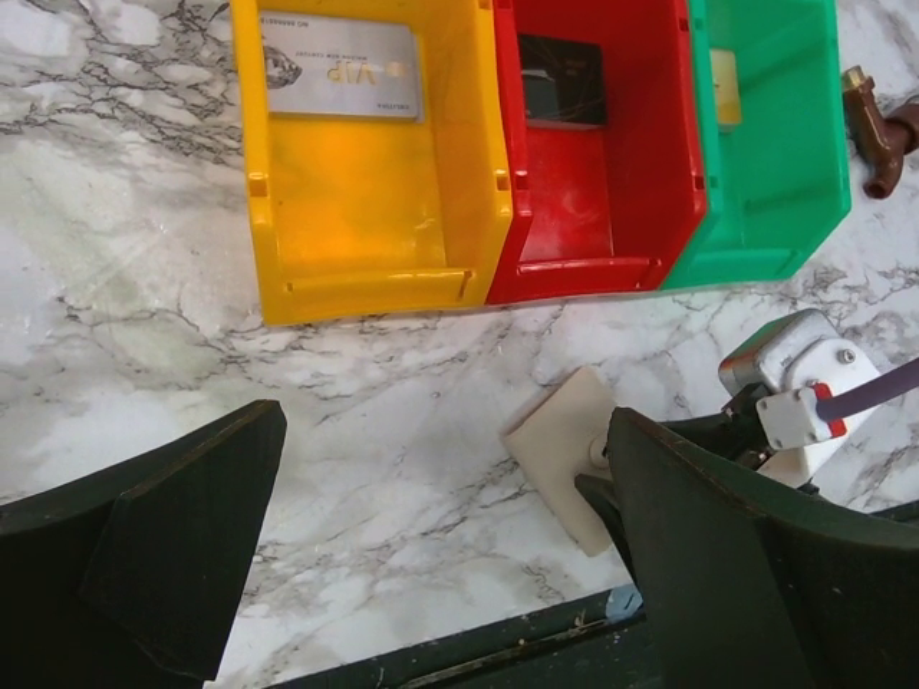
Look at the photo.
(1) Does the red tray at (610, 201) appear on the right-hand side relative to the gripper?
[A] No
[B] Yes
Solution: B
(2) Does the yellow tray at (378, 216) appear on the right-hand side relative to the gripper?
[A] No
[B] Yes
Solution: A
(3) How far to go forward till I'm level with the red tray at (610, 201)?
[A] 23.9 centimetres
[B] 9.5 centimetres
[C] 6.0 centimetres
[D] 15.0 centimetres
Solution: A
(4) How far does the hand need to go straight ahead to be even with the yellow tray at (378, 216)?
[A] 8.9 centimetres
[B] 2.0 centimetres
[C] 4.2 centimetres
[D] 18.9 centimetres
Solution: D
